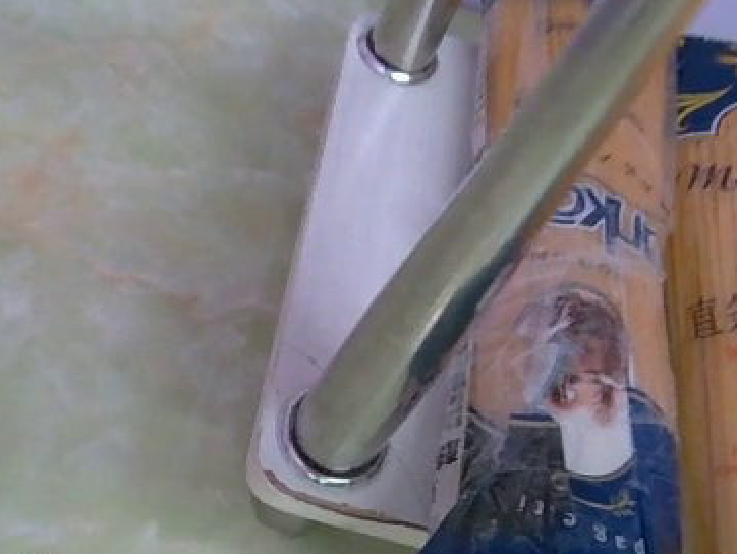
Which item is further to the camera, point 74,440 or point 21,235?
point 21,235

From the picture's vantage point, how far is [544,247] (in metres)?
0.234

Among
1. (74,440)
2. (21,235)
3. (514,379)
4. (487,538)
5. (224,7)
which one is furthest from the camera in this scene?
(224,7)

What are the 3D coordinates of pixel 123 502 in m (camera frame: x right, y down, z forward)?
(-0.080, 0.074, 0.250)

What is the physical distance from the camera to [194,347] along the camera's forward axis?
11.38 inches

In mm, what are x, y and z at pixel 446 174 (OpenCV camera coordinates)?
(26, -35, 284)

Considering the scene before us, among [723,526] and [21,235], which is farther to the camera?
[21,235]

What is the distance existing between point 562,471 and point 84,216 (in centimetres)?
20.4

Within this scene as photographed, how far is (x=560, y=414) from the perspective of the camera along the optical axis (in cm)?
20.4

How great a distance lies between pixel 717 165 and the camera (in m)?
0.287

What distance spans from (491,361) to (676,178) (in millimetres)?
115

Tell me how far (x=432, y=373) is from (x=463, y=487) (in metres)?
0.042

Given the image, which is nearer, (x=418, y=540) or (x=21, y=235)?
(x=418, y=540)

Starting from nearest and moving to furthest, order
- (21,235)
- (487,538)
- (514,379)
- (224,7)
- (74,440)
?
(487,538) → (514,379) → (74,440) → (21,235) → (224,7)

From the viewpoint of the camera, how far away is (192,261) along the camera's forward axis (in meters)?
0.309

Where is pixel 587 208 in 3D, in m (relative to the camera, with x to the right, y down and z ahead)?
(0.063, -0.019, 0.244)

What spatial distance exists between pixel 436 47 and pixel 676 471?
16.8 centimetres

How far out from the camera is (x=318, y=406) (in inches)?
7.73

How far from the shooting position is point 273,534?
261 millimetres

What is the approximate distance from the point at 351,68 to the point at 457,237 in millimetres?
175

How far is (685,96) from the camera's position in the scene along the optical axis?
0.309 meters

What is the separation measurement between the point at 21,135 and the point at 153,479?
0.155 m

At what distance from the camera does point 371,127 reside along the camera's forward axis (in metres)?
0.285
